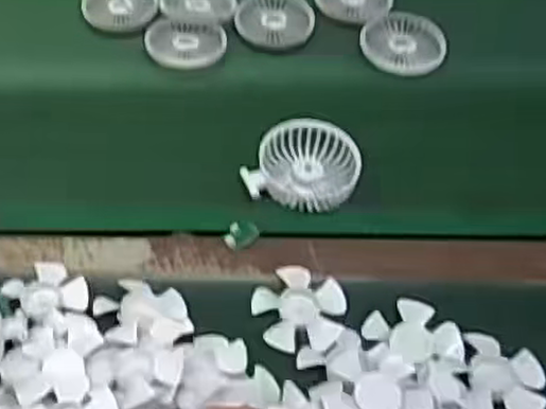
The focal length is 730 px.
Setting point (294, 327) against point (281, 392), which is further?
point (294, 327)

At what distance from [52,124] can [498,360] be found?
2.004ft

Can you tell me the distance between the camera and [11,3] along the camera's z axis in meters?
0.876

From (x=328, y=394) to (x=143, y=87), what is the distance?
1.649 feet

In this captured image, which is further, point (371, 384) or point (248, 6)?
point (248, 6)

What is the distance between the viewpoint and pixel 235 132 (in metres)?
0.904

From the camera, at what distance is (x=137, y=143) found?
3.086ft

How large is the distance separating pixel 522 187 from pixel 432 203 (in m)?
0.105

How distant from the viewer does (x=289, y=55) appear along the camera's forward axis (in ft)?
2.756

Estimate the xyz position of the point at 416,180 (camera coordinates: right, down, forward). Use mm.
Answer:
(143, -29, 787)

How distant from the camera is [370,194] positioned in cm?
82.4

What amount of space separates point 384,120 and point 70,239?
363 millimetres

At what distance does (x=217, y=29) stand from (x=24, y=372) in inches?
16.88

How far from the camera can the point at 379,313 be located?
0.609 meters

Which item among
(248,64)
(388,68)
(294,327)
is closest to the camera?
(294,327)

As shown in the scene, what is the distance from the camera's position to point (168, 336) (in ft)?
1.838

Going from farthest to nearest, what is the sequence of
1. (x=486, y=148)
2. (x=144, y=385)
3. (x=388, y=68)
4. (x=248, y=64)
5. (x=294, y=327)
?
(x=248, y=64) → (x=388, y=68) → (x=486, y=148) → (x=294, y=327) → (x=144, y=385)

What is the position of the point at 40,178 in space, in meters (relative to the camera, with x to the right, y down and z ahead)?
(-0.315, -0.035, 0.956)

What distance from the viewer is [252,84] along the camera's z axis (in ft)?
2.874

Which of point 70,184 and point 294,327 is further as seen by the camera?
point 70,184

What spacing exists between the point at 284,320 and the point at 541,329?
0.730ft

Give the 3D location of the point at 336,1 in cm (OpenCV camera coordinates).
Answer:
(7.3, -24.2, 85.9)

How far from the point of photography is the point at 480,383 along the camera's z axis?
582 millimetres
